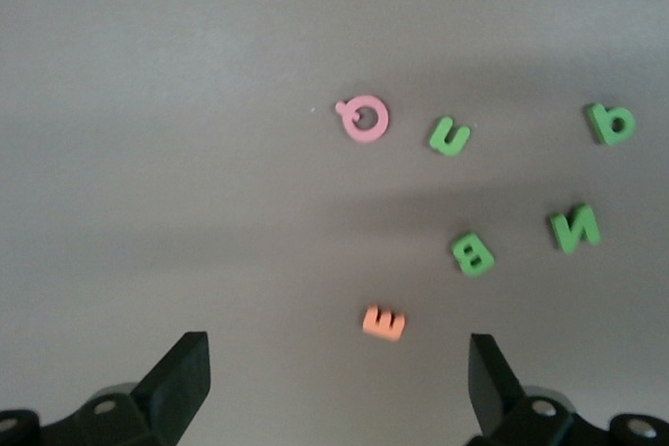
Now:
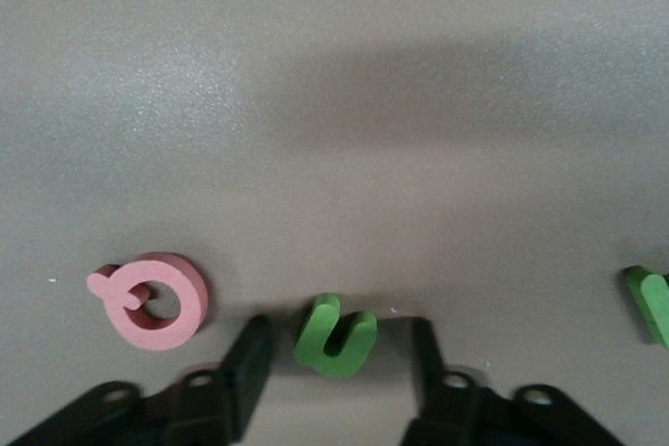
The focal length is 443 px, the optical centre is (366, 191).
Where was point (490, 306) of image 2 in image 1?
[521, 122]
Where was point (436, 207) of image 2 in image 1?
[497, 72]
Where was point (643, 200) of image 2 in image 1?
[594, 69]
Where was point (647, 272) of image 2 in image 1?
[596, 103]
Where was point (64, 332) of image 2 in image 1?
[315, 136]
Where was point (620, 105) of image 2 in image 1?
[584, 22]
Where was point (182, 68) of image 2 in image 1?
[384, 4]
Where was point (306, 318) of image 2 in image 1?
[433, 128]
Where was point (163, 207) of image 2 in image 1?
[369, 71]
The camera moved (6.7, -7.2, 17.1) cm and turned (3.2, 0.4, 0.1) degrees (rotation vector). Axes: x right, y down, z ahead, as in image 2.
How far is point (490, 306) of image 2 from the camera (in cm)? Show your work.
In image 1: (521, 122)
Lens distortion: small
Without the rotation = (521, 122) rotated by (-3.2, -0.4, -0.1) degrees = (516, 147)
Disparity in y = 147 - 306 = -159 px
Pixels from centre = 147 - 191 = -44 px
Depth = (focal length * move down - pixels from centre * move ahead) / disparity = (443 * (-7.2) - (-44) * 17.1) / (-159) = (-3189.6 - (-752.4)) / (-159) = -2437.2 / (-159) = 15.3 cm
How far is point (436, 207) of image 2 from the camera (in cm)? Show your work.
In image 1: (497, 72)
Lens distortion: small
Without the rotation = (497, 72) rotated by (-3.2, -0.4, -0.1) degrees = (492, 98)
Disparity in y = 98 - 207 = -109 px
Pixels from centre = 98 - 191 = -93 px
Depth = (focal length * move down - pixels from centre * move ahead) / disparity = (443 * (-7.2) - (-93) * 17.1) / (-109) = (-3189.6 - (-1590.3)) / (-109) = -1599.3 / (-109) = 14.7 cm
